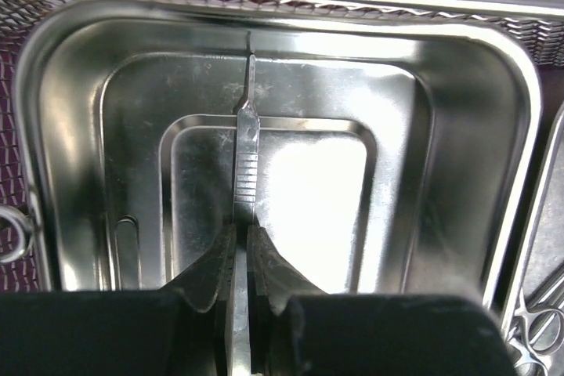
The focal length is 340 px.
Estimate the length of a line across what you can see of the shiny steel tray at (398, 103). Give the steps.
True span ≈ 16.5 cm
Edge pixels: (20, 142), (528, 162)
Apparent span = √((528 - 20)² + (162 - 142)²) = 508 px
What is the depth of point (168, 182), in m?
0.154
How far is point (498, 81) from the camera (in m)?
0.110
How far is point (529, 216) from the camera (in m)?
0.115
